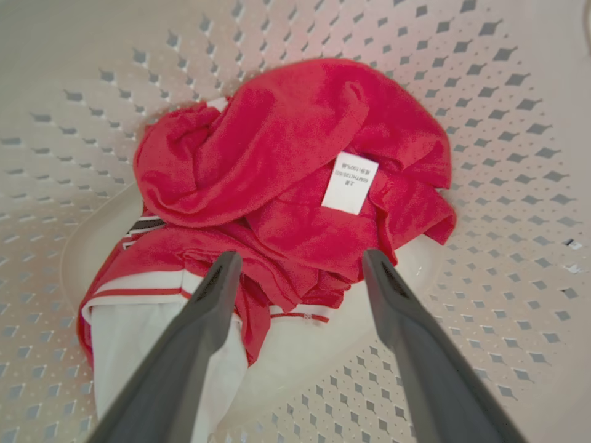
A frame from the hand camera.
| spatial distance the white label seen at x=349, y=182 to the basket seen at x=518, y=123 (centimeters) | 8.5 |
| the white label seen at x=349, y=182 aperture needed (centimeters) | 2.4 |
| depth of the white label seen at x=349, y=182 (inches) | 6.9 |
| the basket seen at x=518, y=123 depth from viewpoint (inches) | 5.5 |
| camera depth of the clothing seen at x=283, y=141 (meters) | 0.158 |
